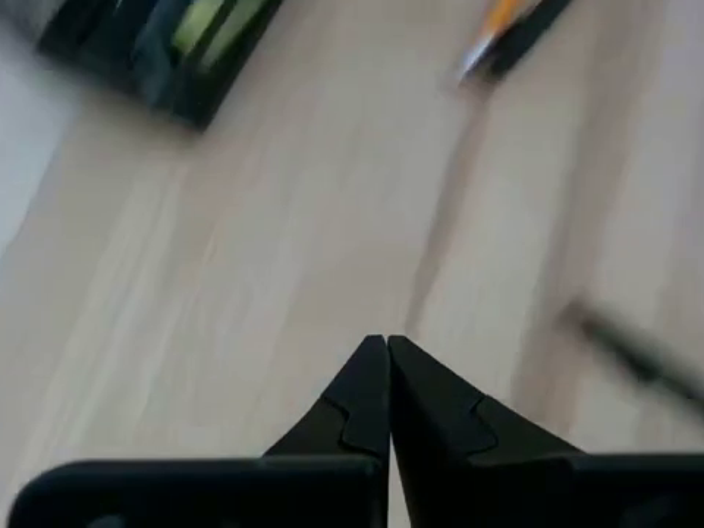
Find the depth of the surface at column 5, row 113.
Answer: From the lens, the surface at column 5, row 113 is about 23.9 centimetres away.
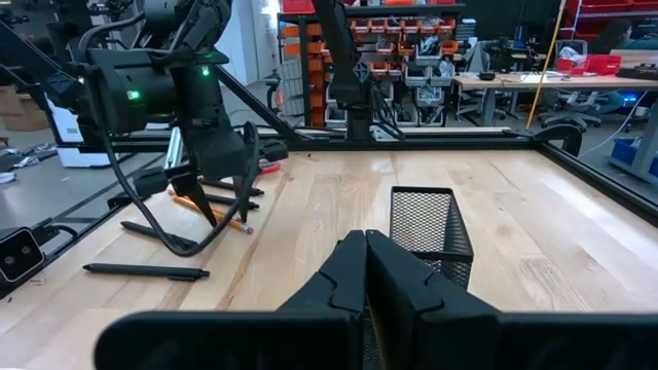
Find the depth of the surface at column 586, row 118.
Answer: From the lens, the surface at column 586, row 118 is about 345.0 centimetres away.
